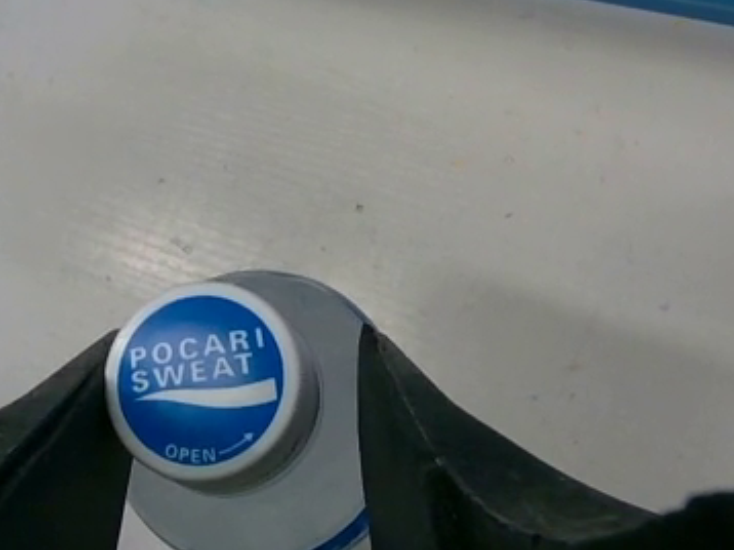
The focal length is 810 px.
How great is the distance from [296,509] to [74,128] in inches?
10.58

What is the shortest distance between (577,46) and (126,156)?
19.9 cm

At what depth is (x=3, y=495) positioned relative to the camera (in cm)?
7.6

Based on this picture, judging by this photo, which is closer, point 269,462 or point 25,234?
point 269,462

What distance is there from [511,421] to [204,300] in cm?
21.0

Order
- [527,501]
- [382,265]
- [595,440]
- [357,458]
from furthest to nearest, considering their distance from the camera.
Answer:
[382,265] > [595,440] > [357,458] > [527,501]

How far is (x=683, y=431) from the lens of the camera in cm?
30.5

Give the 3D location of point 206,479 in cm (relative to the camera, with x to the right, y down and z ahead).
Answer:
(-2.3, 2.9, 11.3)

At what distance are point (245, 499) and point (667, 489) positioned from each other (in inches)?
8.24

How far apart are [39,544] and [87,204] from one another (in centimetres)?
27.9

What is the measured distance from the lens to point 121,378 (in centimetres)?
12.0

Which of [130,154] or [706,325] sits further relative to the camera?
[130,154]

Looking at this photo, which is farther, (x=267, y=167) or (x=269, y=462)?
(x=267, y=167)

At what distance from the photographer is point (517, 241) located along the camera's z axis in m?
0.326

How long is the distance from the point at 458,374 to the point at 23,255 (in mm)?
193

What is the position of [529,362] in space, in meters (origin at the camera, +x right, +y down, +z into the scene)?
(0.061, 0.033, 0.315)

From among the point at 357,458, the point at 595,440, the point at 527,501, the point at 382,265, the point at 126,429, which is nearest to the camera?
the point at 527,501

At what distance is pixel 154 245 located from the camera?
338 millimetres

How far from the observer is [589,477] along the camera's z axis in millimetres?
304

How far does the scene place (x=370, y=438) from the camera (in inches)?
4.92

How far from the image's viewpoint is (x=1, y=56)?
1.201 feet

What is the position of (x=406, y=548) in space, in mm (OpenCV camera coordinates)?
(4, 30, 91)

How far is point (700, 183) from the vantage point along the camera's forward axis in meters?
0.326
